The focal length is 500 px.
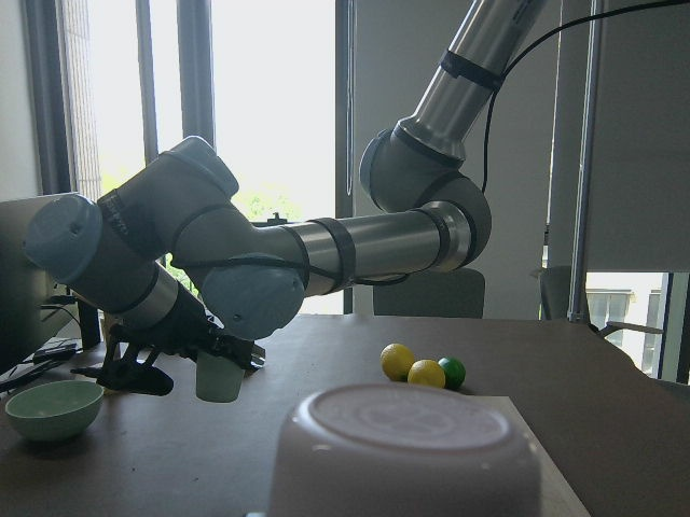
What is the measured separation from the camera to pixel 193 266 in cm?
45.4

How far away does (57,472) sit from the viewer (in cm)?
67.3

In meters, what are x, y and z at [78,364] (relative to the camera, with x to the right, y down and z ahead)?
(-0.557, 0.215, 1.044)

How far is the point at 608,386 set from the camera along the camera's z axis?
3.041 ft

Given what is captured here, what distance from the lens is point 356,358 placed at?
1076 millimetres

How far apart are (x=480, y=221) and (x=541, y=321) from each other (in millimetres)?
803

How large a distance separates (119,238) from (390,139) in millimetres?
355

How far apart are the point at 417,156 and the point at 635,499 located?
49.9 centimetres

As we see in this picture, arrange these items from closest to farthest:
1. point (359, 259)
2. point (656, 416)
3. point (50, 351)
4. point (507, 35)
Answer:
1. point (359, 259)
2. point (507, 35)
3. point (656, 416)
4. point (50, 351)

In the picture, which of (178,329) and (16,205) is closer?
(178,329)

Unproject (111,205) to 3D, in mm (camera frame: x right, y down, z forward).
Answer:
(-217, -52, 465)

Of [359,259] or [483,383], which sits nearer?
[359,259]

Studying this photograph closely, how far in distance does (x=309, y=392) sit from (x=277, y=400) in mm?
62

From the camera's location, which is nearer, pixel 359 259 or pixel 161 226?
pixel 161 226

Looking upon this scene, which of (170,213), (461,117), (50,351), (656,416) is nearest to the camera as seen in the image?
(170,213)

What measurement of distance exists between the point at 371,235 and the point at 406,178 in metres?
0.148

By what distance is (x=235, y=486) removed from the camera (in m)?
0.641

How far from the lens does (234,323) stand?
0.455 m

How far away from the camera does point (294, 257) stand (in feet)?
1.559

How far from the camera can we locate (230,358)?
0.601 m

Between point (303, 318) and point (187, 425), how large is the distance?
598 mm

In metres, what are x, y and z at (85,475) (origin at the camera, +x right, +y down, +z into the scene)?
(-0.347, 0.286, 0.667)

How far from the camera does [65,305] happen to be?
1188 millimetres
